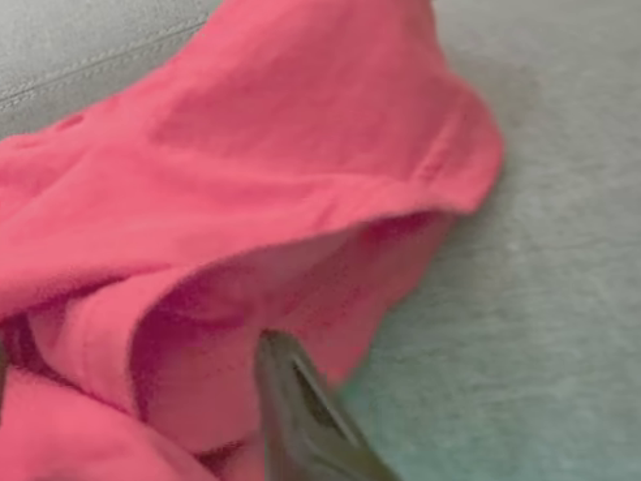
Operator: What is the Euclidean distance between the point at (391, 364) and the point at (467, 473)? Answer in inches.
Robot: Approx. 1.1 inches.
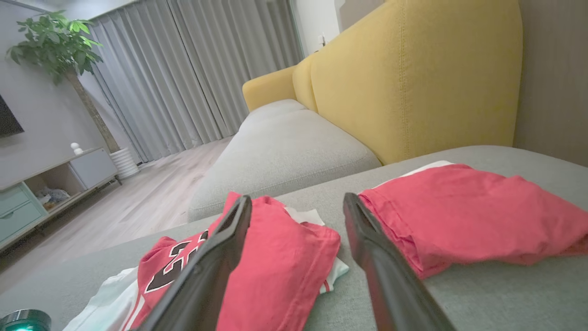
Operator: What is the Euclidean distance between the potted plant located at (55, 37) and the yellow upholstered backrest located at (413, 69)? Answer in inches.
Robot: Approx. 141.4 inches.
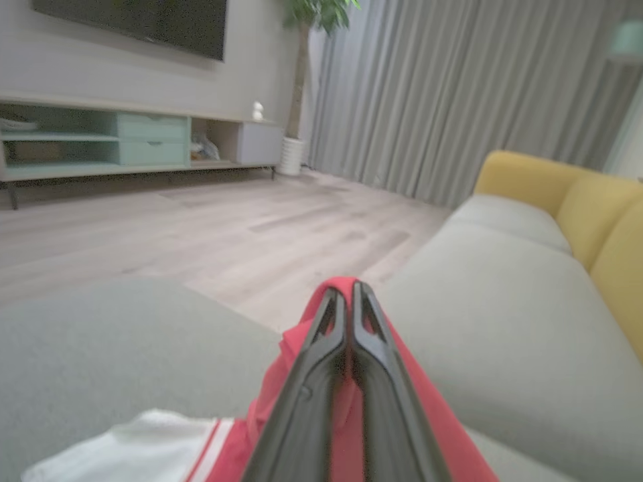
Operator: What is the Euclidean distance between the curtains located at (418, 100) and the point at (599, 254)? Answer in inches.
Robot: Approx. 105.3 inches.
